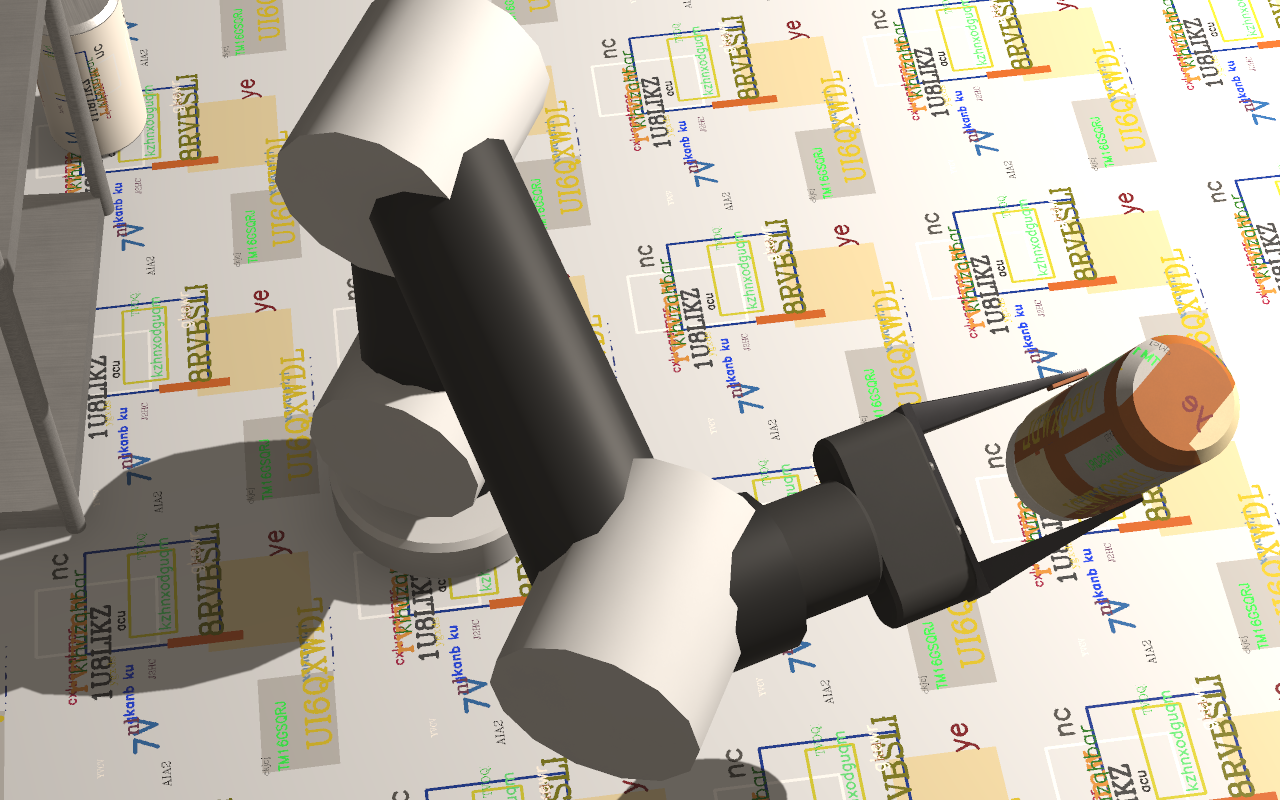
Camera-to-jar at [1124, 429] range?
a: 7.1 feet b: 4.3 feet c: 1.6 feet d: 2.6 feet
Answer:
b
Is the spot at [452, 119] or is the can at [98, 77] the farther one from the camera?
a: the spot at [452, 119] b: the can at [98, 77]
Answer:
b
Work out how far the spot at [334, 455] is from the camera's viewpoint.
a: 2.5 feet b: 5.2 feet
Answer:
b
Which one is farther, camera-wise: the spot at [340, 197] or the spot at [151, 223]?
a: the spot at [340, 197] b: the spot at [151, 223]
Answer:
b
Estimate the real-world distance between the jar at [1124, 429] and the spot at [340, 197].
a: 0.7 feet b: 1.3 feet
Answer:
b
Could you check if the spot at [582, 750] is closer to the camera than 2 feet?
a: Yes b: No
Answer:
b
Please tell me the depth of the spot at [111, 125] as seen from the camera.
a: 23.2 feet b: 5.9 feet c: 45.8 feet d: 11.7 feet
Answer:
b
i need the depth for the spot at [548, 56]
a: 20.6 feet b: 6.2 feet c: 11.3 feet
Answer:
b
